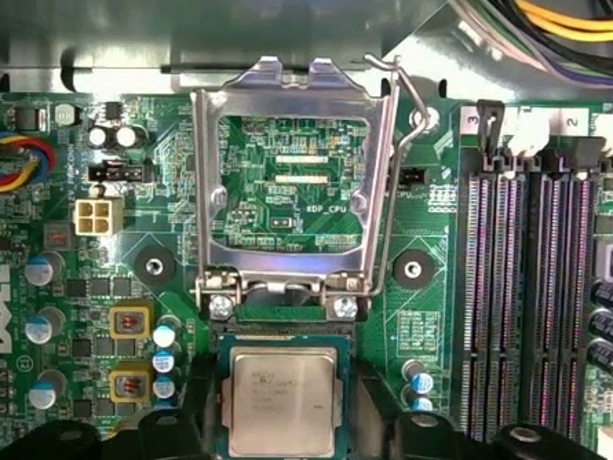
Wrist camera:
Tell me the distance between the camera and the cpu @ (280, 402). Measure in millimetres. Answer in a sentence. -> The image puts the cpu @ (280, 402) at a depth of 156 millimeters.
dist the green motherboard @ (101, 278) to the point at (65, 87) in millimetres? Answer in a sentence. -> The direct distance between the green motherboard @ (101, 278) and the point at (65, 87) works out to 58 millimeters.
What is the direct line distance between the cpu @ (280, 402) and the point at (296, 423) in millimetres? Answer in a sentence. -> A straight line from the cpu @ (280, 402) to the point at (296, 423) would be 8 millimeters long.
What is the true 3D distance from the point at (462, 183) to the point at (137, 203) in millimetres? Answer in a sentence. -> The Euclidean distance from the point at (462, 183) to the point at (137, 203) measures 93 millimeters.
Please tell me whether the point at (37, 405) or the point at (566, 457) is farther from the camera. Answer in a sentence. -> As for the point at (37, 405) and the point at (566, 457), the farther away is the point at (37, 405).
